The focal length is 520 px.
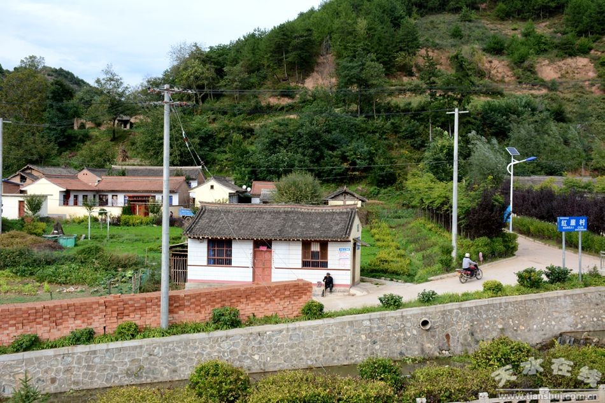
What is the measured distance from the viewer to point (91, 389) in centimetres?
1358

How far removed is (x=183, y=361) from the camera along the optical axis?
14273 mm

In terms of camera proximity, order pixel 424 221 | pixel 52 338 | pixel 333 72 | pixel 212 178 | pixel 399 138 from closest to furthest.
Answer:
pixel 52 338 → pixel 424 221 → pixel 212 178 → pixel 399 138 → pixel 333 72

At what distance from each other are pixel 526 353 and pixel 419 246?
15091 mm

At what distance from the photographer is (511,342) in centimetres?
1310

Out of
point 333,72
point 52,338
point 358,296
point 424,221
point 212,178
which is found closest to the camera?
point 52,338

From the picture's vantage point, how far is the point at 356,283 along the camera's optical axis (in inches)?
834

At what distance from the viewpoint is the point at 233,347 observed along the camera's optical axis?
14664mm

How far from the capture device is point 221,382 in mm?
11438

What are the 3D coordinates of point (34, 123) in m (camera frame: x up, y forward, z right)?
(9.73, 64.62, -33.33)

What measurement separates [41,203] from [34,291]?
18.1m

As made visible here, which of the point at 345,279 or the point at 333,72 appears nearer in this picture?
the point at 345,279

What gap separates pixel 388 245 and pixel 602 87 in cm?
6067

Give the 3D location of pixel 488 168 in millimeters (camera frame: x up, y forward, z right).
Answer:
(2623, 41219, 14704)

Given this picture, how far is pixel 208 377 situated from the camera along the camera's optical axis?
11562mm

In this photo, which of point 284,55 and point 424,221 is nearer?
point 424,221

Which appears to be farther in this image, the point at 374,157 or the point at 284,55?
the point at 284,55

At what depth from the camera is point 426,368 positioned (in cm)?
1230

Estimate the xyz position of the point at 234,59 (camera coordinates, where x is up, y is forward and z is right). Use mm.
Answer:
(21081, 77250, -10068)

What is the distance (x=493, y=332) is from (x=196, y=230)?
11.5 m

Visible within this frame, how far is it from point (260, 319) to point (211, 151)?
4565cm

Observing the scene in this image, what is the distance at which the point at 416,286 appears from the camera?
2006 cm

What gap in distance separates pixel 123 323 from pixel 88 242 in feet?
53.6
